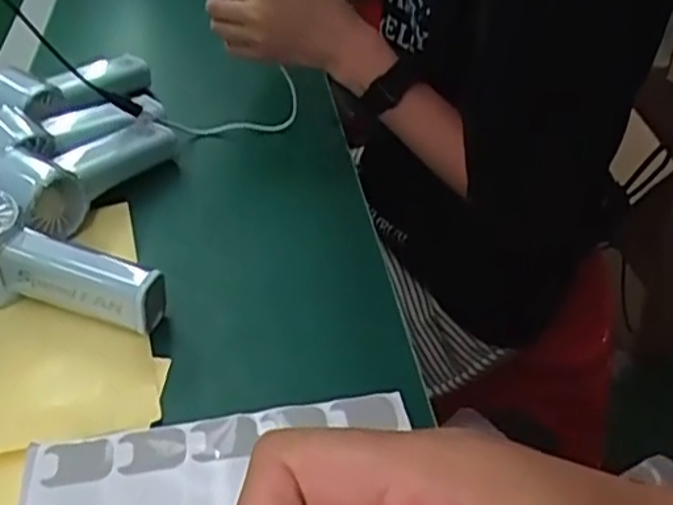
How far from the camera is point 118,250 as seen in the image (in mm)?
551

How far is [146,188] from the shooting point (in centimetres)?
63.9

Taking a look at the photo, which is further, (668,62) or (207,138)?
(668,62)

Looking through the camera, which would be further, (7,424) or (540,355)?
(540,355)

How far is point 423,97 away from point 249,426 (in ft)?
1.046

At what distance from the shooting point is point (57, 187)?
0.514 metres

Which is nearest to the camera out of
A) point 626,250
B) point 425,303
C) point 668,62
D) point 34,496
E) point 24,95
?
point 34,496

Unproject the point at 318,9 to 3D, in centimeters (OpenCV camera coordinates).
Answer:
(-1.4, -18.5, 56.3)

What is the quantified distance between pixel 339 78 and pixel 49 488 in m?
0.380

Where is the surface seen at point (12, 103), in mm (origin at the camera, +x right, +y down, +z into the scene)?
(-262, -121, 596)

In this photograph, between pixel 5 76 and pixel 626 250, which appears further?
pixel 626 250

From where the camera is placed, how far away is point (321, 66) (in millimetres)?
607

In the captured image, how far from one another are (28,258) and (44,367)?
6.8 centimetres

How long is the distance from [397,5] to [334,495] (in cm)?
61.5

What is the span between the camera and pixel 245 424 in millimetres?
389

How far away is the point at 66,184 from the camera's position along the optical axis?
51.6 centimetres

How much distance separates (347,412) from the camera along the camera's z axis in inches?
15.50

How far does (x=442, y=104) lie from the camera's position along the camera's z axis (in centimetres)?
59.1

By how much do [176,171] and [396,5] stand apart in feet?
0.863

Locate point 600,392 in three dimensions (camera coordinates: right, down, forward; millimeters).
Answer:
(329, 175, 923)

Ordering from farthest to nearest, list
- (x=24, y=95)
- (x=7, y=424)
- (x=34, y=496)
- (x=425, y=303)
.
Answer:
(x=425, y=303) > (x=24, y=95) > (x=7, y=424) > (x=34, y=496)

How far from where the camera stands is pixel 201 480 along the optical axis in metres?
0.366

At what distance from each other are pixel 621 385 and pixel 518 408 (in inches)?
14.89
